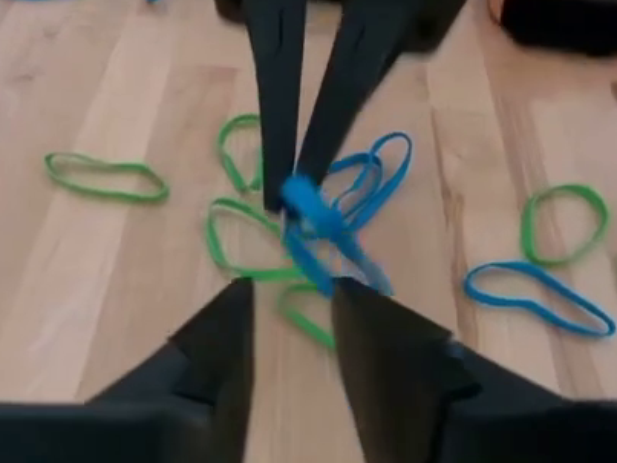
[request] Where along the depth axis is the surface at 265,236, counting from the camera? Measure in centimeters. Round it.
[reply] 28 centimeters
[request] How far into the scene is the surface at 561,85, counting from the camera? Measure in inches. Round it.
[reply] 15 inches
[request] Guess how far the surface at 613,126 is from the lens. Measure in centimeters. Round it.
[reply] 37 centimeters
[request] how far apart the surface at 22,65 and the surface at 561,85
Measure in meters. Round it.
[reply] 0.40 meters
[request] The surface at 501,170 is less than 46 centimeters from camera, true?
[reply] yes
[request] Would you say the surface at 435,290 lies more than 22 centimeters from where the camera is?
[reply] yes
